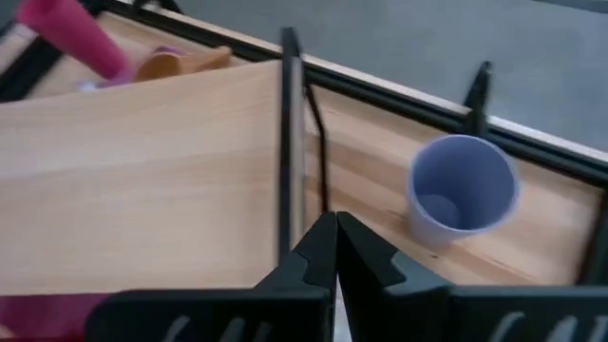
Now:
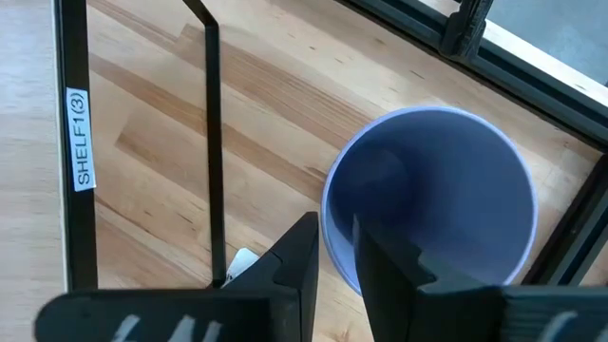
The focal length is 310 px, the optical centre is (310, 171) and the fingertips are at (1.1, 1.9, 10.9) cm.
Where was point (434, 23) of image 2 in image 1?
[457, 119]
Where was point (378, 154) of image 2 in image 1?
[435, 198]
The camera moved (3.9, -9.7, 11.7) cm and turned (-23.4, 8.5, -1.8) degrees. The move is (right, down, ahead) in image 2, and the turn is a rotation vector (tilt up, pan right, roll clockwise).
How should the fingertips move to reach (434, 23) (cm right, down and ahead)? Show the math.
In image 1: (457, 119)
Lens distortion: small
Corrected for the turn = (457, 119) rotated by (23.4, -8.5, 1.8) degrees = (426, -16)
Disparity in y = -16 - 23 = -39 px
Pixels from centre = -16 - 171 = -187 px
Depth = (focal length × move down - pixels from centre × move ahead) / disparity = (310 × (-9.7) - (-187) × 11.7) / (-39) = (-3007 - (-2187.9)) / (-39) = -819.1 / (-39) = 21.0 cm
Right of the camera = (x - centre x) × depth / focal length = (434 - 310) × 21.0 / 310 = 8.4 cm
Down from the camera = (y - centre y) × depth / focal length = (23 - 171) × 21.0 / 310 = -10.0 cm
From the fingertips = (right, down, depth) - fingertips = (8.4, -10.0, 21.0) - (1.1, 1.9, 10.9) = (7.3, -11.9, 10.1) cm
Between the fingers? no
